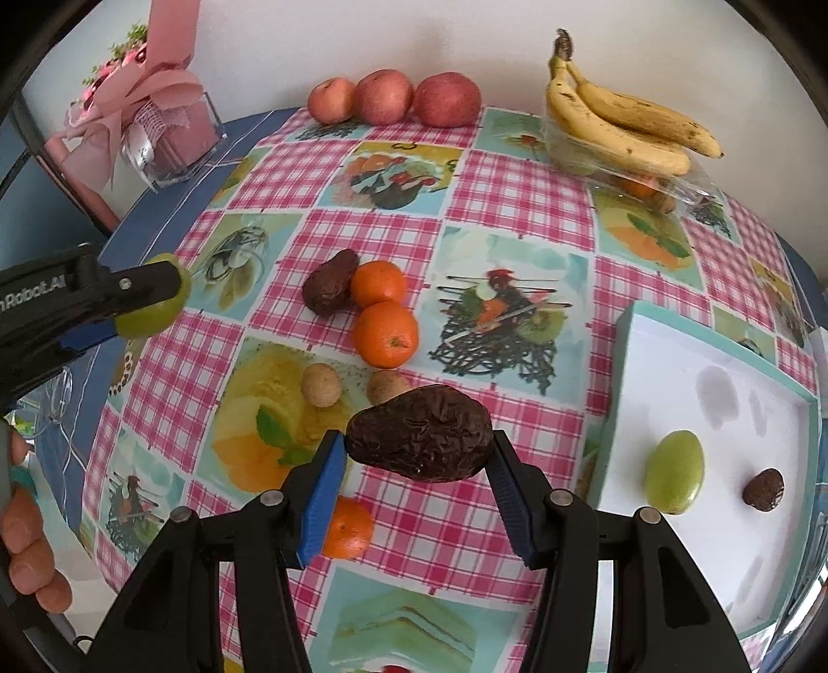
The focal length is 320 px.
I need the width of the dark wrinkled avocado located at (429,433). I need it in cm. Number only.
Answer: 3.2
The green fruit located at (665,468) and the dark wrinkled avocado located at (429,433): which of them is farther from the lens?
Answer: green fruit
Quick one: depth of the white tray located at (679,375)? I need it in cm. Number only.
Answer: 16.7
